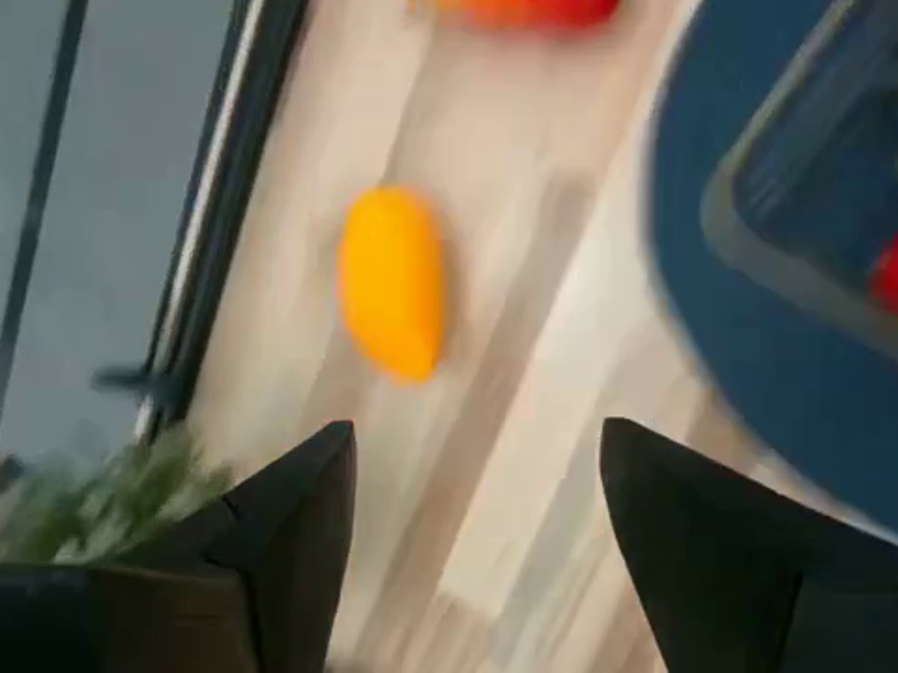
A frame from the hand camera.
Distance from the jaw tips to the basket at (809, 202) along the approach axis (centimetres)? I'd say 21.0 centimetres.
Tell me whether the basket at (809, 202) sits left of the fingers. No.
